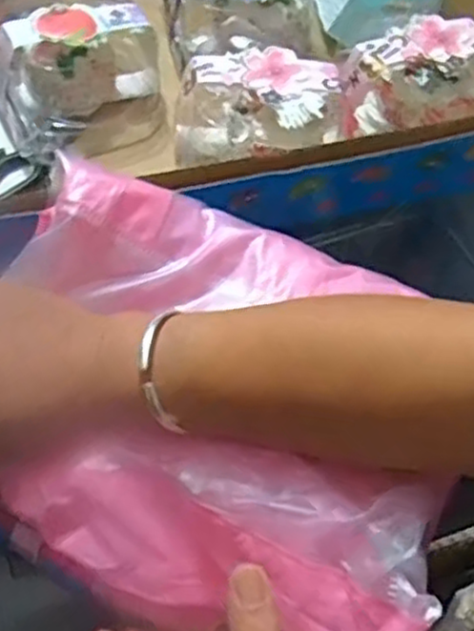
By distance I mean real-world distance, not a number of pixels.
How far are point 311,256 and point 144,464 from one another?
147 mm

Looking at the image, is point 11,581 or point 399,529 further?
point 11,581

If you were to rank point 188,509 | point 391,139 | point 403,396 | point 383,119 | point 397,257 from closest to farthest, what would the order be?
point 403,396 → point 188,509 → point 391,139 → point 383,119 → point 397,257

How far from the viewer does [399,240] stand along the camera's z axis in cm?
84.2

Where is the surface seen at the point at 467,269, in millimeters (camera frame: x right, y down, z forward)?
(243, -51, 807)

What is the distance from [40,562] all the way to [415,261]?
565mm

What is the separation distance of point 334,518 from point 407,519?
0.031 meters

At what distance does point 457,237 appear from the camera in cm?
79.4

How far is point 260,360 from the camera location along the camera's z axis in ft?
1.091

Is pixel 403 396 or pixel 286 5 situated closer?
pixel 403 396

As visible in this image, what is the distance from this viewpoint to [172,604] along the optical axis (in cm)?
39.3

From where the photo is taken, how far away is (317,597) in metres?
0.350

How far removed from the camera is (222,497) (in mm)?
367

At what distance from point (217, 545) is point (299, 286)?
0.139 meters

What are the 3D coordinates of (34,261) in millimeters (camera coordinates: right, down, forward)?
(-111, -30, 408)

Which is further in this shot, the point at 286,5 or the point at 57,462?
the point at 286,5

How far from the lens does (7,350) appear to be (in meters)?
0.360

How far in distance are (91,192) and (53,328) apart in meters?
0.080

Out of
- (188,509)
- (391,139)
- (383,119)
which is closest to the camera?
(188,509)

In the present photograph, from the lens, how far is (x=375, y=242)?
85.5 cm

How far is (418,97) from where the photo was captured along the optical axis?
0.572m

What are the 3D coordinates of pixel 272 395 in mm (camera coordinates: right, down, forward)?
(15, 34, 335)

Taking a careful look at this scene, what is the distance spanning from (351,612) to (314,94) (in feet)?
1.089
